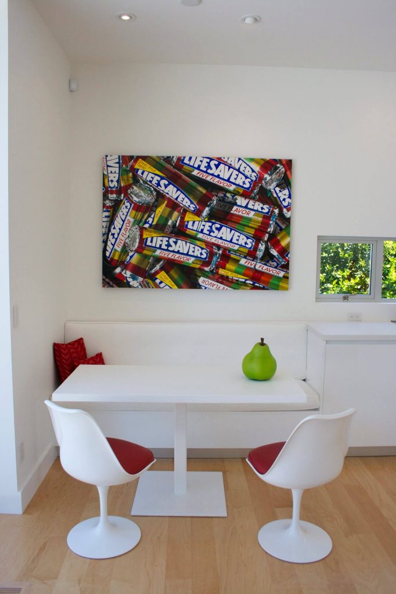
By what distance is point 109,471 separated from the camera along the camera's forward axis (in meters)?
2.15

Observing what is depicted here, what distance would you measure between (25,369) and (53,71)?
183cm

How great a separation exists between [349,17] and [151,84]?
1389 millimetres

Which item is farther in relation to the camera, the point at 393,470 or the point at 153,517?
the point at 393,470

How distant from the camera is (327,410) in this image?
3.23 metres

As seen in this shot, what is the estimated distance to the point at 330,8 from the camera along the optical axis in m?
2.69

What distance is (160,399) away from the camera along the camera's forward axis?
2.30 m

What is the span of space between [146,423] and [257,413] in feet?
2.32

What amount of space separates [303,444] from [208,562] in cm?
70

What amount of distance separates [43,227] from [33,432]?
1.18 m

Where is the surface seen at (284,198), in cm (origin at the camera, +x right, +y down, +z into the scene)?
(62, -71, 363)

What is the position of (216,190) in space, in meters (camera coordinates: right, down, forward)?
(0.13, -0.76, 3.58)

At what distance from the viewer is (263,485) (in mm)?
2934

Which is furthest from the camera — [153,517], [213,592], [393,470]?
[393,470]

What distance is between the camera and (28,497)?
2693mm

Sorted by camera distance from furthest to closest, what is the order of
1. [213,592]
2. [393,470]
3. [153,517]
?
[393,470], [153,517], [213,592]

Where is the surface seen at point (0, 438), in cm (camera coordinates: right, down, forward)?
(-99, 71, 253)

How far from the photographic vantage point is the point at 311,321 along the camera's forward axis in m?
3.75

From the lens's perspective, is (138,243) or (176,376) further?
(138,243)

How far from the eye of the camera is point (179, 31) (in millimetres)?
2990

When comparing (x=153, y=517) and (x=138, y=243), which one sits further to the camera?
(x=138, y=243)

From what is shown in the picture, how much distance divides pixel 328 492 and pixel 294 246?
170cm

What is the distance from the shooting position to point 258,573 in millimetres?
2154
